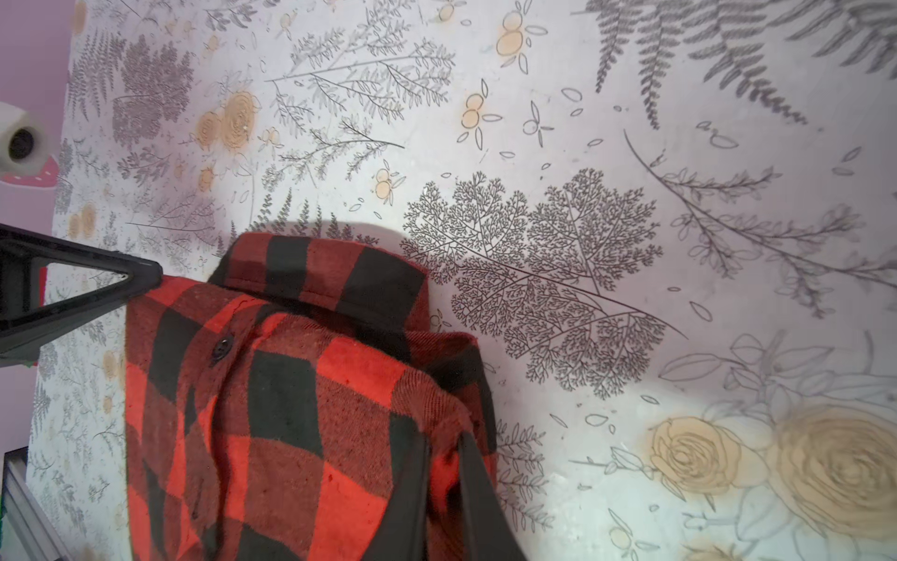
Operator: State the distance between the gripper fingertips and the black button at column 222, row 347. I need it in cm. Number only.
Robot: 10.9
Operator: Would the hand remain short of the fabric at column 291, row 372 following a 5.4cm forward move along its axis? True or false?
Robot: False.
Operator: Compute the x-y correction (gripper frame, no approach) needed to point the gripper at the fabric at column 291, row 372. I need it in cm. Number only. Count right and down as positive.
Robot: (-5.8, -0.1)
